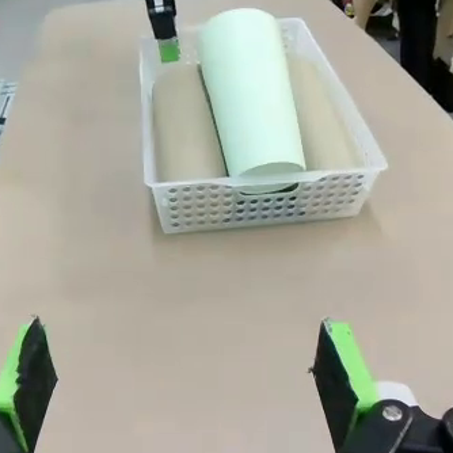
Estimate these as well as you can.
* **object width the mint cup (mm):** 76
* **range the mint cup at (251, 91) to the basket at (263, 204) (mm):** 99
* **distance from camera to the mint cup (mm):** 420
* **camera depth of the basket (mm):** 430
